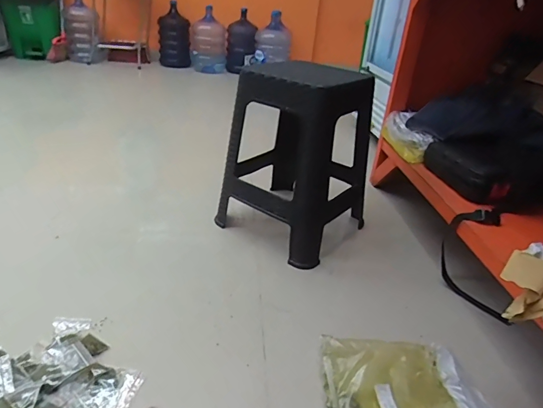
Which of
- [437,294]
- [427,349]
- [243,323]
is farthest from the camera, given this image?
[437,294]

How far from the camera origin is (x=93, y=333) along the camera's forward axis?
784mm

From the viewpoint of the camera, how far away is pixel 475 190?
100.7 cm

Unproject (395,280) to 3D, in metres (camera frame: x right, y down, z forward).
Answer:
(0.336, 0.208, 1.052)

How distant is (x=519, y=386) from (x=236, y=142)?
843 millimetres

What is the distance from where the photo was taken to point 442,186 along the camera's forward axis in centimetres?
110.9

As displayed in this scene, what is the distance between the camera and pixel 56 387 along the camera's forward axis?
657mm

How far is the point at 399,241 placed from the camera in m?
1.209

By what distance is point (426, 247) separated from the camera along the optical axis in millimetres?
1158

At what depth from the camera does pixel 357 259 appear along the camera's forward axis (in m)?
1.116

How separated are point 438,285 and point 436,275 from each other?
31mm

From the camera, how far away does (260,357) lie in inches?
30.95

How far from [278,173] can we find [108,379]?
2.800 ft

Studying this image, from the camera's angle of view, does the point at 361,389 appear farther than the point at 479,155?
No

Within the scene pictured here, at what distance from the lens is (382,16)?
2.096 meters

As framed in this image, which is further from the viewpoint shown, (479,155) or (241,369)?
(479,155)

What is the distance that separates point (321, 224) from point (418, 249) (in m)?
0.341

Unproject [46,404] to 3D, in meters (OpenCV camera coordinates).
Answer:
(-0.365, 0.324, 0.627)

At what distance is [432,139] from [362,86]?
368mm

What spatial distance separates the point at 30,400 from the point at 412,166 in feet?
3.692

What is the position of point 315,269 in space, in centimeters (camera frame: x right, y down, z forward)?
(12.0, 17.7, 104.9)

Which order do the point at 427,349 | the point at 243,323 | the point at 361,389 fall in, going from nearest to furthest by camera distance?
the point at 361,389 < the point at 427,349 < the point at 243,323

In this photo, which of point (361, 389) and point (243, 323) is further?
point (243, 323)
